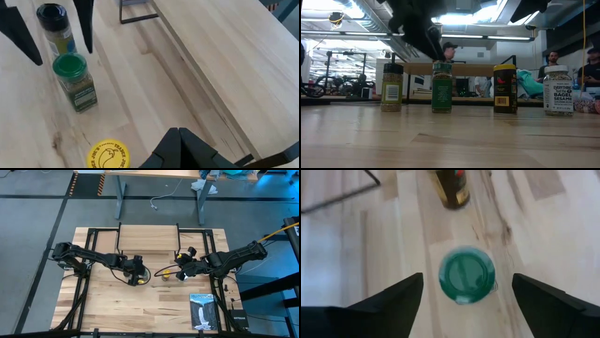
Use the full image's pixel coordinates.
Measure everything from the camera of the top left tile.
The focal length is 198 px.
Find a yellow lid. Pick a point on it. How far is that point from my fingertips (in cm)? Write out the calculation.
Where the fingertips would meet: pixel (179, 137), depth ~ 10.9 cm
Yellow lid: pixel (110, 157), depth ~ 22.2 cm
Ahead = object depth - fingertip depth = 22.2 - 10.9 = 11.3 cm
Right of the fingertips ~ -6.7 cm
Down from the fingertips ~ 4.2 cm
Total distance = sqrt(ahead**2 + right**2 + down**2) = sqrt(11.3**2 + (-6.7)**2 + 4.2**2) = 13.8 cm
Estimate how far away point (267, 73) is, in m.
0.275
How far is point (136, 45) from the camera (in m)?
0.457
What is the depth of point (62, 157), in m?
0.316
